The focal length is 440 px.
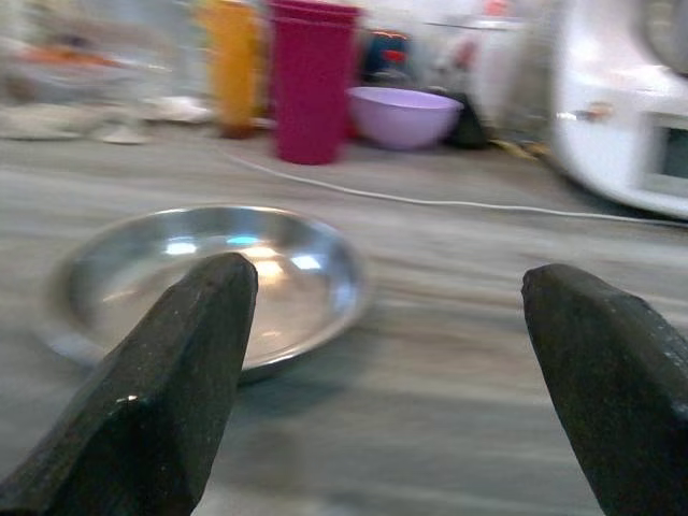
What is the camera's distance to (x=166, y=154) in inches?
18.05

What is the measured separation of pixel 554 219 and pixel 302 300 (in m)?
0.28

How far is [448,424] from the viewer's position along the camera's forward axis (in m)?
0.18

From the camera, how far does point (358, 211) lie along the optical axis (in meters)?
0.38

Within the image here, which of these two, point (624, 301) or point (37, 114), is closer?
point (624, 301)

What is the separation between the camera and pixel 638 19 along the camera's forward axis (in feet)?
1.51

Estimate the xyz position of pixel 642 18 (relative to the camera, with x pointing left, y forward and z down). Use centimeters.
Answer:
(-31.9, 46.0, -24.7)

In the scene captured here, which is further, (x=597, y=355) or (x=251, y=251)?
(x=251, y=251)

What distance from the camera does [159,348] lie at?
0.06 m

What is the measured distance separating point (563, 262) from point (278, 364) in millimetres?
246

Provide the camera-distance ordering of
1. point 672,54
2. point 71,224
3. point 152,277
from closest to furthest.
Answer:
point 152,277 → point 71,224 → point 672,54

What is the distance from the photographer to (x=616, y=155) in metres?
0.42

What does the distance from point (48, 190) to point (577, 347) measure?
398 millimetres

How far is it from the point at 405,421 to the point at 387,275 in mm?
113

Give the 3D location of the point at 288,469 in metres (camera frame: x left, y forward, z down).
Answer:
(0.020, 0.160, 0.080)

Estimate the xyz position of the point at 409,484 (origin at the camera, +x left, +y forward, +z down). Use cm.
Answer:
(-2.5, 15.9, 8.6)

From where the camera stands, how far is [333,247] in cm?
25.2

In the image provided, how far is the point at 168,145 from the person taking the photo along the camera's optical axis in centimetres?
48.4

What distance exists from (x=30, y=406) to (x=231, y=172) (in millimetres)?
293

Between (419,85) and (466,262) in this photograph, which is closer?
(466,262)

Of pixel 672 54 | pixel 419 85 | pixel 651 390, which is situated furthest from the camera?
pixel 419 85

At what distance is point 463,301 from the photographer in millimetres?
265

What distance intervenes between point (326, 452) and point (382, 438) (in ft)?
0.08
